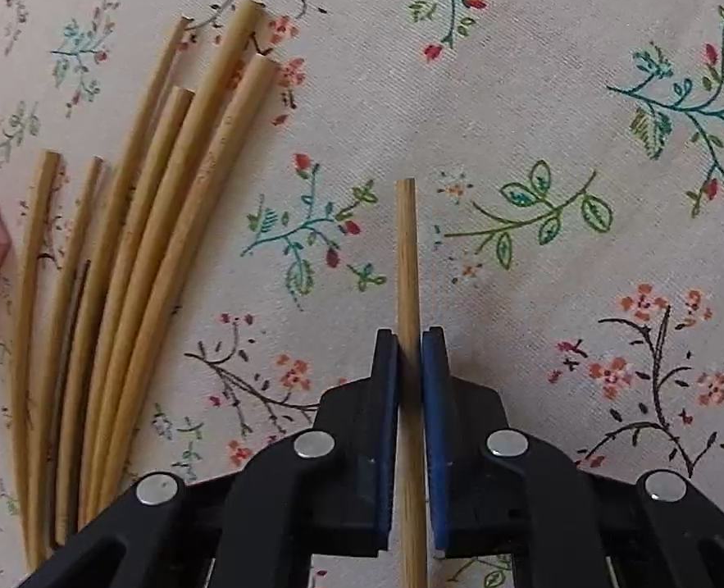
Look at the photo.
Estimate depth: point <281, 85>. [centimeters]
13.7 cm or so.

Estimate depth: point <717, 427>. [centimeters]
10.7 cm or so.

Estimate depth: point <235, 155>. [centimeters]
14.3 cm or so.

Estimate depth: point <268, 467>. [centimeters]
7.2 cm or so.

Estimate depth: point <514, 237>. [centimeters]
12.0 cm or so.

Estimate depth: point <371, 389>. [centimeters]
9.5 cm or so.

